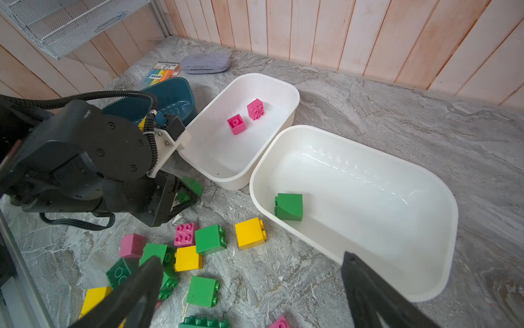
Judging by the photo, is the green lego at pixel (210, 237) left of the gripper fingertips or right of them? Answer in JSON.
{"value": "left"}
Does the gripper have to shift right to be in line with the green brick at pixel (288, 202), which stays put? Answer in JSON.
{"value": true}
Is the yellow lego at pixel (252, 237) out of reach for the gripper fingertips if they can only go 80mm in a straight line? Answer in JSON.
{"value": true}
